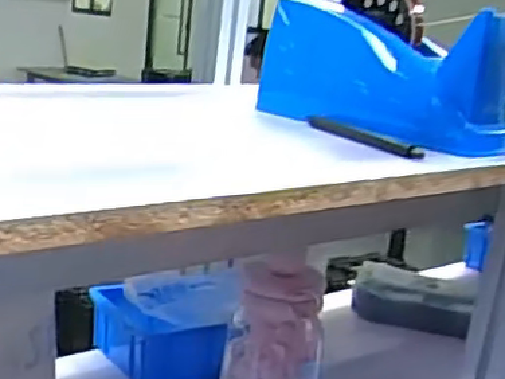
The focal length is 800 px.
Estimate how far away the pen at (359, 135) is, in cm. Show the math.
Opposite edges: (308, 119), (424, 156)
True size across the view ~ 9.1 cm
Apparent size = sqrt((424 - 308)**2 + (156 - 119)**2) = 122 px
Distance = focal length * true size / apparent size = 800 * 9.1 / 122 = 59.7 cm
